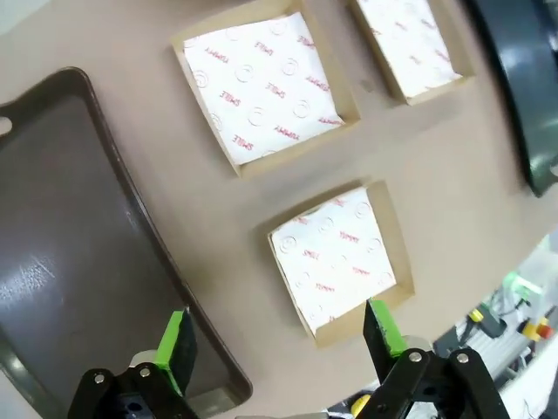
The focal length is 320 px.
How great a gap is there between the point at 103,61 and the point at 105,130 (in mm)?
80

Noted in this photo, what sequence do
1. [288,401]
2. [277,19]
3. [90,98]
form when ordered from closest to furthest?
1. [90,98]
2. [277,19]
3. [288,401]

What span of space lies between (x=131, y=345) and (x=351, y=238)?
266mm

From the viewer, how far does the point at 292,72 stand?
11.41 inches

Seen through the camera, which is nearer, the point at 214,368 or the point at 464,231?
the point at 214,368

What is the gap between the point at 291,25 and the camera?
0.280 m

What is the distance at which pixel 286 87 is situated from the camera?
29.1 cm

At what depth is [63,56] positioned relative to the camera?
0.774 feet

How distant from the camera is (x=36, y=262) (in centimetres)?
25.8

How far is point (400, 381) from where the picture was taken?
8.1cm

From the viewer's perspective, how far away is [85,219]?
0.265 metres

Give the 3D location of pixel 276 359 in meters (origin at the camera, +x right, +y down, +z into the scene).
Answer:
(-0.002, 0.167, 0.338)

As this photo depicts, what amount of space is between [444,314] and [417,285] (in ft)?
0.262

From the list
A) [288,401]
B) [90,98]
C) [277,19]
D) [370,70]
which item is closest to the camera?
[90,98]

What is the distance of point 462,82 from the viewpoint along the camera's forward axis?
1.072 ft

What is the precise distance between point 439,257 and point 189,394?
1.157 feet

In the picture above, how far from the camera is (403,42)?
309mm

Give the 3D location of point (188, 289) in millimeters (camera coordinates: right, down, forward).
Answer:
(-82, 69, 276)

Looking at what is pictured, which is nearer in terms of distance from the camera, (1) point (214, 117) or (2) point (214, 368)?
(1) point (214, 117)

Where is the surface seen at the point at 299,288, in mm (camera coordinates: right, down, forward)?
(22, 78, 326)

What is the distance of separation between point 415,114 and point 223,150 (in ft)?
0.733

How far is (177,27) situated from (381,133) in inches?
9.38

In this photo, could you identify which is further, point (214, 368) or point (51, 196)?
point (214, 368)
